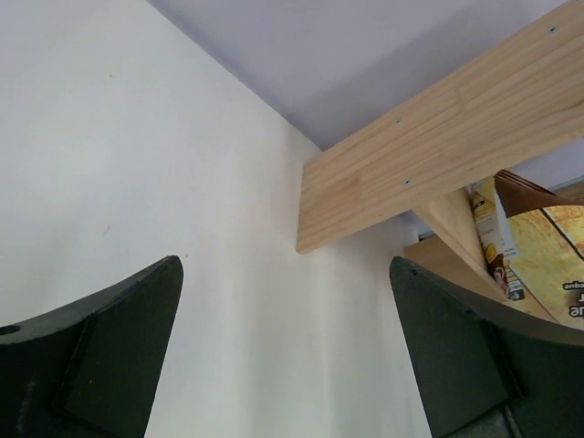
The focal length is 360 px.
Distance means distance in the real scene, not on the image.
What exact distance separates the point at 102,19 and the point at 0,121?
0.730 feet

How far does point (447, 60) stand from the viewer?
2.004 ft

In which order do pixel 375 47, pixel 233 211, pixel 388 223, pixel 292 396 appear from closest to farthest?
pixel 292 396 < pixel 233 211 < pixel 375 47 < pixel 388 223

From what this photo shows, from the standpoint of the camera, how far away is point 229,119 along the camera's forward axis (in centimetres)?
58.7

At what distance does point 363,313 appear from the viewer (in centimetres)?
66.7

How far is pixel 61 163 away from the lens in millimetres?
361

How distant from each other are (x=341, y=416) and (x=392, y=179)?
356 mm

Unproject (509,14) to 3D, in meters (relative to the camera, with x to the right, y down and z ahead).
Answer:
(0.335, -0.323, 0.546)

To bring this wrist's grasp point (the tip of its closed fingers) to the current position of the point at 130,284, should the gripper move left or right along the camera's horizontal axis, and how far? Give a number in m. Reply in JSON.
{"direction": "left", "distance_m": 0.049}

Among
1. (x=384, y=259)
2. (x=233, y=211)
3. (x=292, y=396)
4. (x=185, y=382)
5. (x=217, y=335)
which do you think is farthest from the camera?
(x=384, y=259)

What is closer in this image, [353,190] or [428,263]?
[353,190]

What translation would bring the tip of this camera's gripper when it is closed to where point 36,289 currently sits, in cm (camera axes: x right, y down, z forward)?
(-22.1, 3.9, 15.6)

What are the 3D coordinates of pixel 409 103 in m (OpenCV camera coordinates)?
(0.184, -0.189, 0.562)

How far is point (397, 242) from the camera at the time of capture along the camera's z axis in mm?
900

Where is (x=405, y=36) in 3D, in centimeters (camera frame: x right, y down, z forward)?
(18.5, -30.7, 58.0)

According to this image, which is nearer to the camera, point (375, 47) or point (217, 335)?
point (217, 335)

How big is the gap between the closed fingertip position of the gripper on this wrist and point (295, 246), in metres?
0.44

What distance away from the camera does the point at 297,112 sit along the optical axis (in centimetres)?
71.7

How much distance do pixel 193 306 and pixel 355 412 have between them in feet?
1.05

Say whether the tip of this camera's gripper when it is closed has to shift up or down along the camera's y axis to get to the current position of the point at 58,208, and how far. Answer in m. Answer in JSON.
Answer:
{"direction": "up", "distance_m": 0.033}

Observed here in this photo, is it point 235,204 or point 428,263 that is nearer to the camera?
point 235,204

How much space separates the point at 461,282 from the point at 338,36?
55.2 cm

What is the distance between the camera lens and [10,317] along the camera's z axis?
0.938ft

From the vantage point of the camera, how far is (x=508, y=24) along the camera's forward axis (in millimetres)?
557

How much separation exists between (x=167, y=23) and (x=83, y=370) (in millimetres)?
616

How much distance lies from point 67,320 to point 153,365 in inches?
1.84

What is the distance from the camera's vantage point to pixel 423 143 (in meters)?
0.50
